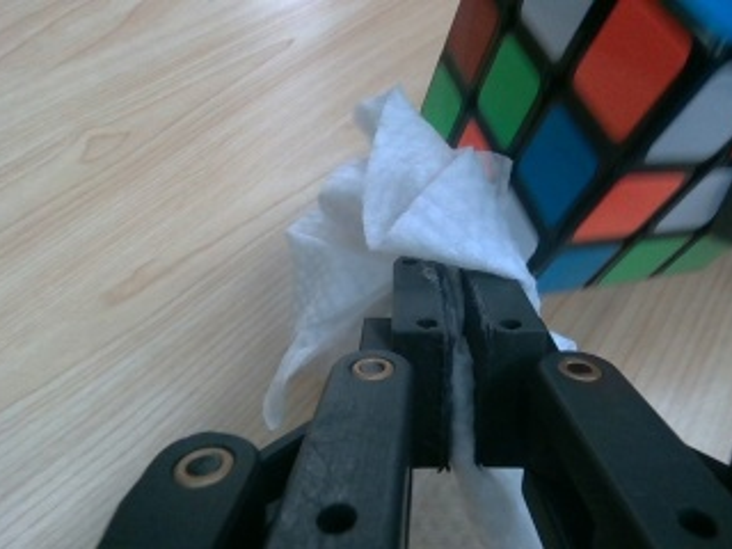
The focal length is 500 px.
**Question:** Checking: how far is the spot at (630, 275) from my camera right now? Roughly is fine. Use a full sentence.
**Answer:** The spot at (630, 275) sits 0.10 m from the camera.

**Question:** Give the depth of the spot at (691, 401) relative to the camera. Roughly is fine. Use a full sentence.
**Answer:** The spot at (691, 401) appears at a camera distance of 0.17 m.

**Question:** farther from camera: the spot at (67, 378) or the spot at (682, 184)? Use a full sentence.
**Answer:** Comparing how far the spot at (67, 378) and the spot at (682, 184) are from the camera, the farther is the spot at (67, 378).

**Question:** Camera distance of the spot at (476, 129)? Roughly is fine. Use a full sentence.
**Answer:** The camera sees the spot at (476, 129) at a depth of 0.10 m.

